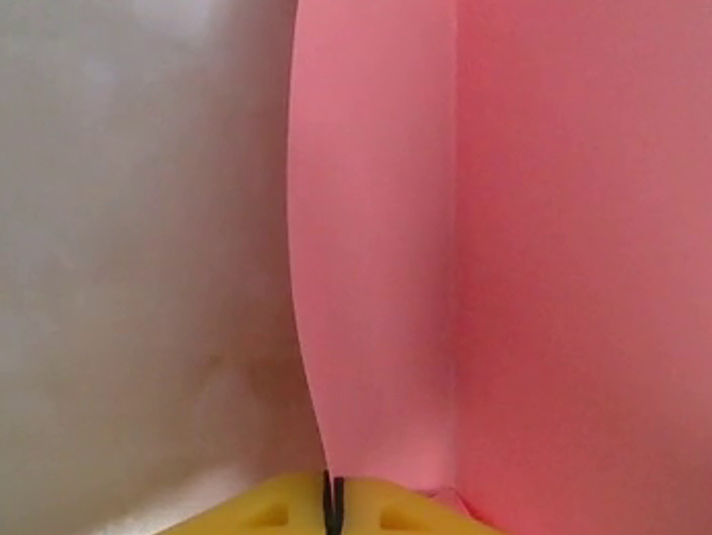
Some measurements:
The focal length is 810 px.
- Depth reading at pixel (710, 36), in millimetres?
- 94 millimetres
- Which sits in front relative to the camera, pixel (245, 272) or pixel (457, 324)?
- pixel (245, 272)
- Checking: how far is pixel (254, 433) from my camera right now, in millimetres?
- 106 millimetres
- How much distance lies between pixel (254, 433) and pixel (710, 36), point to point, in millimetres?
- 74 millimetres
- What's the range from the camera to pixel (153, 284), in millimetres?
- 93 millimetres
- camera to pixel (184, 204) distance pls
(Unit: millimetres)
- 93 millimetres
